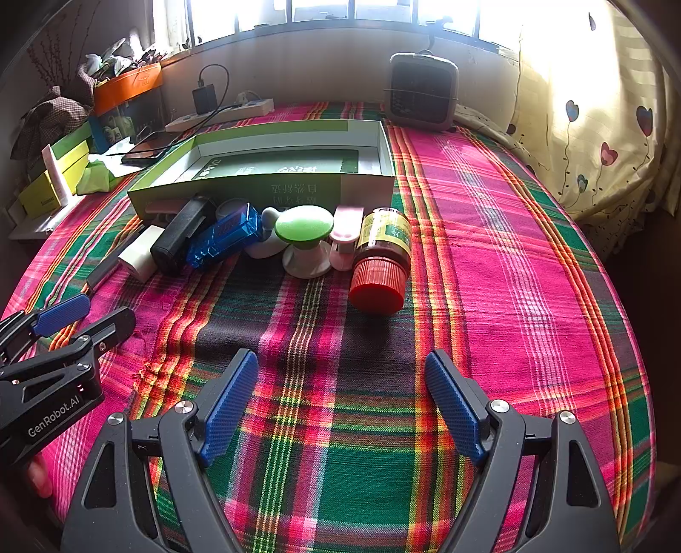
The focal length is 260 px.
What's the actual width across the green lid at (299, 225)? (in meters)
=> Best guess: 0.032 m.
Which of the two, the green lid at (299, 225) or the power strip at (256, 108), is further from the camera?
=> The power strip is further.
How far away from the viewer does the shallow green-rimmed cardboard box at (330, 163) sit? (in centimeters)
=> That's 25.0 cm.
